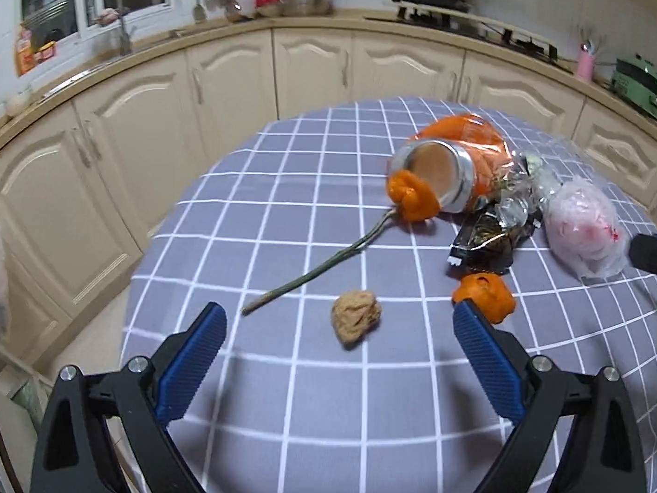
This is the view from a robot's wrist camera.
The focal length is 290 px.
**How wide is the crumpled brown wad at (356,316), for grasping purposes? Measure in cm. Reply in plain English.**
The width of the crumpled brown wad at (356,316) is 2.7 centimeters.

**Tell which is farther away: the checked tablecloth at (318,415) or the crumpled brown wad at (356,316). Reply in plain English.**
Measured from the camera, the farther of the checked tablecloth at (318,415) and the crumpled brown wad at (356,316) is the crumpled brown wad.

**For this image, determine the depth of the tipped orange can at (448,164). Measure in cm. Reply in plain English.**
The tipped orange can at (448,164) has a depth from the camera of 18.5 centimeters.

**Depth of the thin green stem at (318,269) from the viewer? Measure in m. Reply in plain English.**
From where the picture was taken, the thin green stem at (318,269) is about 0.166 meters away.

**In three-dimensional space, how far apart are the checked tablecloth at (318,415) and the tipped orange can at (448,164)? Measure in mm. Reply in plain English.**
Straight-line distance, the checked tablecloth at (318,415) to the tipped orange can at (448,164): 171 millimeters.

